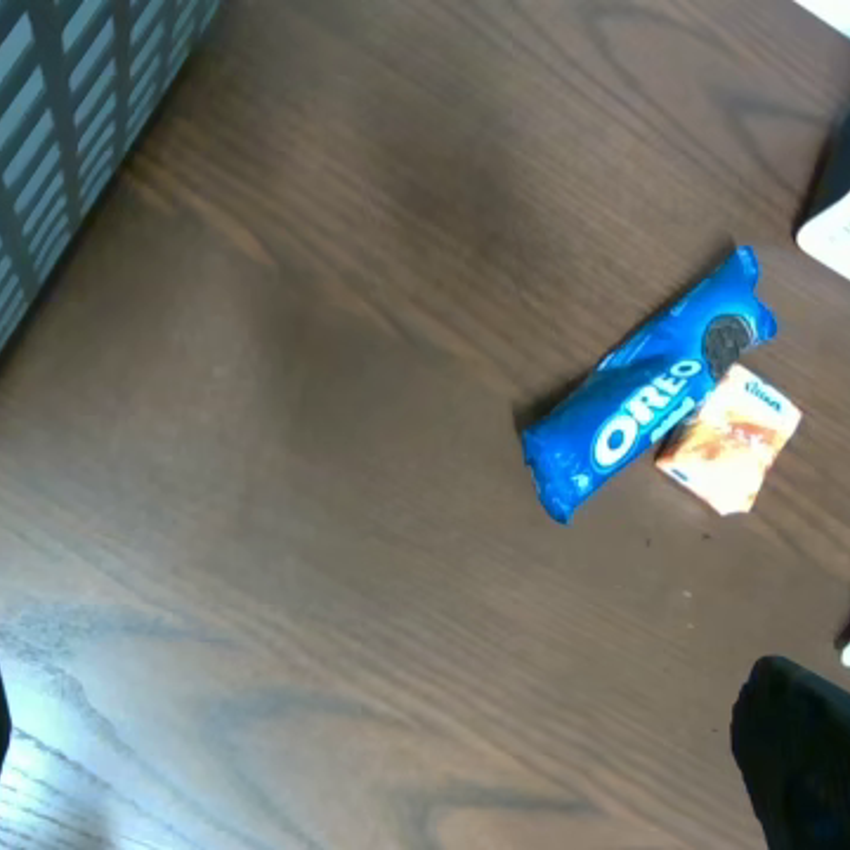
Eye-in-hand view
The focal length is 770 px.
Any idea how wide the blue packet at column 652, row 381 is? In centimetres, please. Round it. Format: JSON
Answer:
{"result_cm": 5}
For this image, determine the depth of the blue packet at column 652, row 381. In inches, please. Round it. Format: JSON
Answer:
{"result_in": 16}
